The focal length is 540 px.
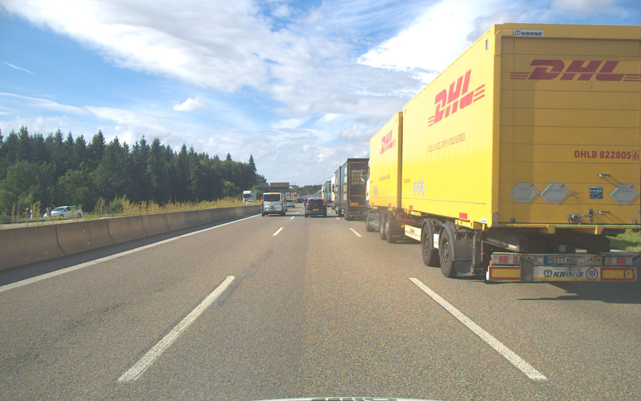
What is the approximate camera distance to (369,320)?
22.3ft

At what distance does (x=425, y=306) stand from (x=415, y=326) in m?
1.23

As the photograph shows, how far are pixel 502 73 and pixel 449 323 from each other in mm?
3631

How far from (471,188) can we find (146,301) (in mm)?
5436

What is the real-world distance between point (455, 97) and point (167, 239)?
12.5 m

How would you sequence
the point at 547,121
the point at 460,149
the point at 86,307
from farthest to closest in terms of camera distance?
the point at 460,149
the point at 547,121
the point at 86,307

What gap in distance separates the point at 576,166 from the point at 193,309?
19.5ft

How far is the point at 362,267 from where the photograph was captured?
11.9 metres

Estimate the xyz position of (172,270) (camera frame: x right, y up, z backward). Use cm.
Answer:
(-318, -145, -1116)

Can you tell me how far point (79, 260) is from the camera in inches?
509

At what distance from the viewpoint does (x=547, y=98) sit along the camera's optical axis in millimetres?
8019

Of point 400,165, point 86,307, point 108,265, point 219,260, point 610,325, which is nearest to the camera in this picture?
point 610,325

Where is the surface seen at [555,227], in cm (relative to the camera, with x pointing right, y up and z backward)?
(341, -42, -801)

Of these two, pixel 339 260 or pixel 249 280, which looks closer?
pixel 249 280

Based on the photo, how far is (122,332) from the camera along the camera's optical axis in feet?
19.8

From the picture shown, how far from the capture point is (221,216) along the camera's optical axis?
38.0 meters

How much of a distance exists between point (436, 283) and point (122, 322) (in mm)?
5615

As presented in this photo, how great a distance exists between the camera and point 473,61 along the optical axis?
29.9 ft

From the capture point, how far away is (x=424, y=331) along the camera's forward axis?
20.7 feet

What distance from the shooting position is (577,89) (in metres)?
8.04

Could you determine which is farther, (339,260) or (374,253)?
(374,253)

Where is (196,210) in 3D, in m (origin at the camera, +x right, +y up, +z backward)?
(-7.33, -0.71, -30.62)

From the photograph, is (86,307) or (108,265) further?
(108,265)
